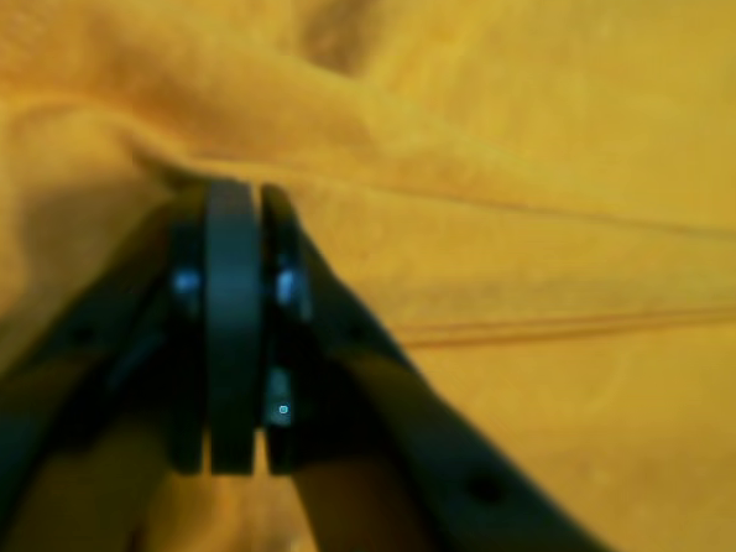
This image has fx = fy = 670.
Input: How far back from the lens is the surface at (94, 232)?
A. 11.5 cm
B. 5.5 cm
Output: A
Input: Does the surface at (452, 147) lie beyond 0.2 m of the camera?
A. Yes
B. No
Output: B
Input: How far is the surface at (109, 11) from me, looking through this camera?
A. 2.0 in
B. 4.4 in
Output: B
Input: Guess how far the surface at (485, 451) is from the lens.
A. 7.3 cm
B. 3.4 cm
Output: A
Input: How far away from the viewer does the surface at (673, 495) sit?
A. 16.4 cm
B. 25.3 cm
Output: A
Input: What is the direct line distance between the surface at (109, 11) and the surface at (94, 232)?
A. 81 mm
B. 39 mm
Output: B
